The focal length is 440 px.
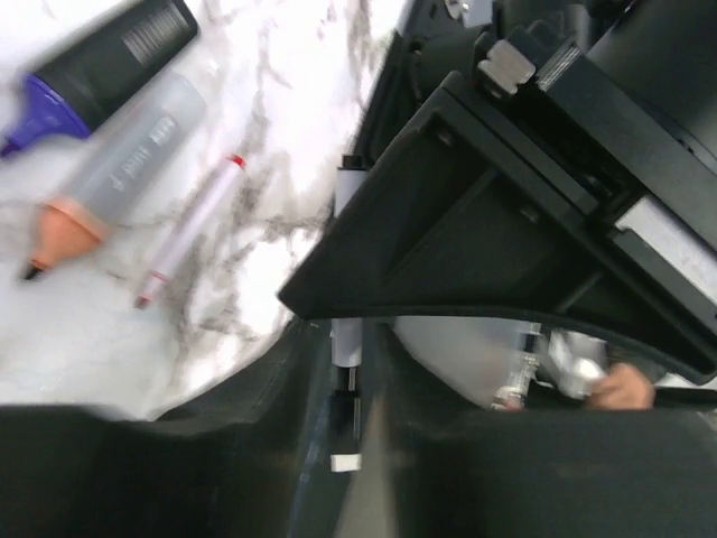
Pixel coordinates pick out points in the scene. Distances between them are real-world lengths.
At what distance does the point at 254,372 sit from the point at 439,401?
1.63 inches

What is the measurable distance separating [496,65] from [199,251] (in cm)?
17.1

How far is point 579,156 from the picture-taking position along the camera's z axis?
10.2 centimetres

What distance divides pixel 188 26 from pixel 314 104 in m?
0.096

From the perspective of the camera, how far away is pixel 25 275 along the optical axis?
154 mm

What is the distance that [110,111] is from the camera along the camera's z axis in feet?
0.535

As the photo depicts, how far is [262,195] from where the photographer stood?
24.6 centimetres

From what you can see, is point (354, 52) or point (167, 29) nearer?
point (167, 29)

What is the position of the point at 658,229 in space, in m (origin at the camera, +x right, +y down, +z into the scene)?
(0.065, -0.010, 0.095)

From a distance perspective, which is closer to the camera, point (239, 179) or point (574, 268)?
point (574, 268)

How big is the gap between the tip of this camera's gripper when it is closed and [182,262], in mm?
102

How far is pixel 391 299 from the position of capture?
137 millimetres

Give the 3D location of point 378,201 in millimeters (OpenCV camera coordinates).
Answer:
(5, -21, 127)

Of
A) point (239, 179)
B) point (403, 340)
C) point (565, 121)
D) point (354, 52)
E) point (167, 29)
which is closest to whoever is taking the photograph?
point (565, 121)

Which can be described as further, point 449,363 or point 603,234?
point 449,363

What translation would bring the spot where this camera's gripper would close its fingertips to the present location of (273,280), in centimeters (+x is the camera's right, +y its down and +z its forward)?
(-4.5, -1.5, 11.0)

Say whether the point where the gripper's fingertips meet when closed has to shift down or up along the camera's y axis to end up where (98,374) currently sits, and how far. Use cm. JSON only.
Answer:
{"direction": "down", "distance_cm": 2.4}

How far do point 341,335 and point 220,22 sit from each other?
0.169 metres

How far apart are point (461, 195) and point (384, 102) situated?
230mm

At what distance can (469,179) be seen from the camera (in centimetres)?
11.9

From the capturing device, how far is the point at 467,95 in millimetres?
105

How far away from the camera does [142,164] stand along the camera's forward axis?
0.575 ft

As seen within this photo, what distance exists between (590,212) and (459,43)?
0.878 feet

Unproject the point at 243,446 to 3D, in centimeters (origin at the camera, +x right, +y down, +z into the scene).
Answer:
(-1.7, 2.5, 6.4)

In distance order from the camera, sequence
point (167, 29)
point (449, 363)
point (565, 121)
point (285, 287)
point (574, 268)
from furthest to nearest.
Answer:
1. point (449, 363)
2. point (167, 29)
3. point (285, 287)
4. point (574, 268)
5. point (565, 121)

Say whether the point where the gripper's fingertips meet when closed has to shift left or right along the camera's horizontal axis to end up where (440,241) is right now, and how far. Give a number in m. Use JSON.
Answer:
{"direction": "right", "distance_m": 0.029}

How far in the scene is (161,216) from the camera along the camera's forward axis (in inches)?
7.84
